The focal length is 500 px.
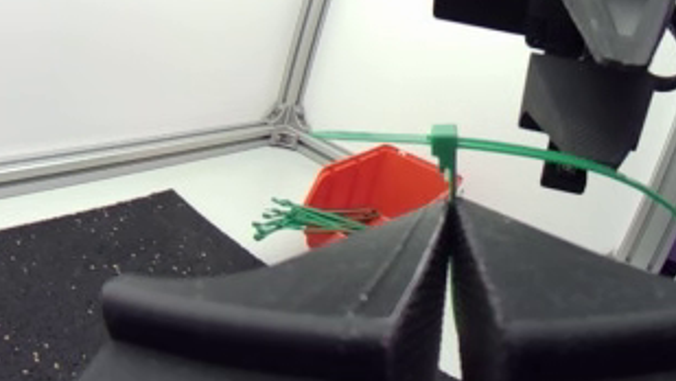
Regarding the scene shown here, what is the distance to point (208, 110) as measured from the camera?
2.893 feet

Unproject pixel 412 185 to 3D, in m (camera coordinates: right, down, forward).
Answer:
(0.117, -0.008, 0.781)

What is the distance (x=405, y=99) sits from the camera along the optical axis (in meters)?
0.897

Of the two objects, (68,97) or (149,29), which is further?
(149,29)

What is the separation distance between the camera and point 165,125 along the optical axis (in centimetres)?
81.7

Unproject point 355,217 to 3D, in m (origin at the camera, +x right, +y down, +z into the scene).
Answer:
(0.026, 0.042, 0.760)

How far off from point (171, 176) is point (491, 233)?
75.6 cm

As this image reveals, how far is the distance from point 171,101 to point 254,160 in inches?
7.64

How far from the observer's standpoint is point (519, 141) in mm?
793

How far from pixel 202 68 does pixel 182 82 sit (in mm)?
44

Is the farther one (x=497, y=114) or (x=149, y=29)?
(x=497, y=114)

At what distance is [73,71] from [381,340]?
71.8 cm

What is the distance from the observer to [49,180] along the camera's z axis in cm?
62.2

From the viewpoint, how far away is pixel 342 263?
66mm

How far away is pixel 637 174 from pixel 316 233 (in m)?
0.508

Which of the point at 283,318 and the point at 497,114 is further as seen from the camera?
the point at 497,114

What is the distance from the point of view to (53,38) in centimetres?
57.4

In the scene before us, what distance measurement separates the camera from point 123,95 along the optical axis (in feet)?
2.357

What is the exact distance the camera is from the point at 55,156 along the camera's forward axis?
63.4 centimetres

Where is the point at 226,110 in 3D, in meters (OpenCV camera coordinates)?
(-0.214, -0.142, 0.920)

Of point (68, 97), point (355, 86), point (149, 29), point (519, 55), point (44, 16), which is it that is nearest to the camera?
point (44, 16)

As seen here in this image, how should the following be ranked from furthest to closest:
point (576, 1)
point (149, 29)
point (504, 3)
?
point (149, 29), point (504, 3), point (576, 1)

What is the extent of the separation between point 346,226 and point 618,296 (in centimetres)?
61.9
